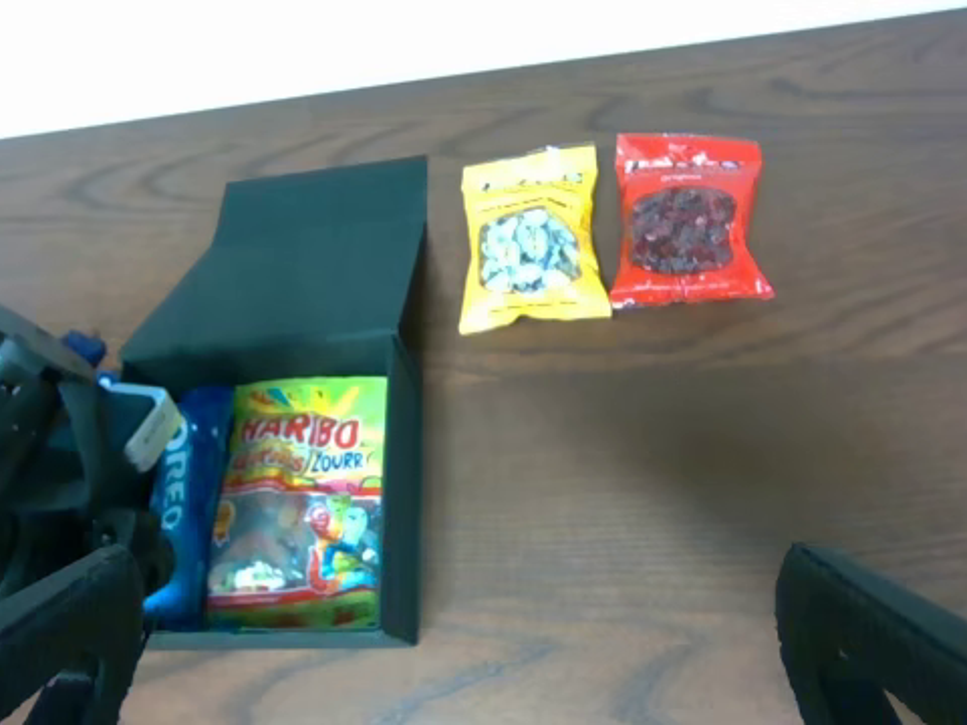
The box located at 283,309 within 20 centimetres of the fingers' ends?
=> Nope
is the Oreo packet located at 194,462 more right than the gripper fingers
=> Nope
Would the hand remain short of the Oreo packet located at 194,462 following a 70 centimetres forward move along its axis?
=> Nope
